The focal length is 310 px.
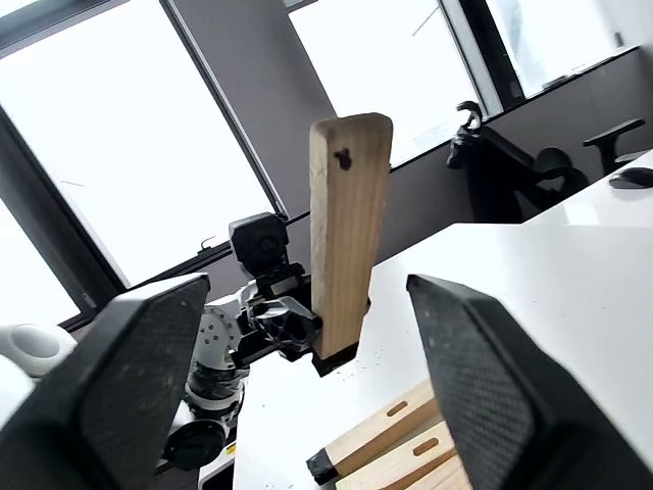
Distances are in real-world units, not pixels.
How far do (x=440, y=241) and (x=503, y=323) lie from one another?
87.8cm

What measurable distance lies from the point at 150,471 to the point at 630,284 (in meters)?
0.568

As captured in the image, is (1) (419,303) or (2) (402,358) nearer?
(1) (419,303)

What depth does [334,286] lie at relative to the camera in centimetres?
14.5

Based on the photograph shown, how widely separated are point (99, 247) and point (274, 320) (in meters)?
1.482

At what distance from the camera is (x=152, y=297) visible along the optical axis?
0.243 feet

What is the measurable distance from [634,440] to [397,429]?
20.4 centimetres

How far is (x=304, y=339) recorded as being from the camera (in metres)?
0.175

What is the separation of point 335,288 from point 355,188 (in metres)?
0.049

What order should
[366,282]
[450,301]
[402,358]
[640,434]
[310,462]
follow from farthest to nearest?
[402,358] > [310,462] > [640,434] > [366,282] > [450,301]

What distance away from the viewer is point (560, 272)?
19.94 inches

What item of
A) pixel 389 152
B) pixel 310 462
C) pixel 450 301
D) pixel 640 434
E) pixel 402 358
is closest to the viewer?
pixel 450 301

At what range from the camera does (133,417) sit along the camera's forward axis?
6.3 cm

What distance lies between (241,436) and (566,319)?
0.497 metres

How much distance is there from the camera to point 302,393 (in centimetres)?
51.8

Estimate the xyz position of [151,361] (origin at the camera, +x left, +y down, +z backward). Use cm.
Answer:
(3.8, 2.2, -7.0)

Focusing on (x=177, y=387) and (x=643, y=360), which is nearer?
(x=177, y=387)

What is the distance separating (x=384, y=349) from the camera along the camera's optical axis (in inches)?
20.76

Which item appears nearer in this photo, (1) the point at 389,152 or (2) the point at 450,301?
(2) the point at 450,301

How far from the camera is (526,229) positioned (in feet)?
2.317

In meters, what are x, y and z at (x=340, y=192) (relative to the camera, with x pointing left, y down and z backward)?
(-0.008, -0.027, -0.120)

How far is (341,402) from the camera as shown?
0.456m

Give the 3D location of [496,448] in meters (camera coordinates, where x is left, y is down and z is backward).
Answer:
(-0.034, 0.035, -0.059)
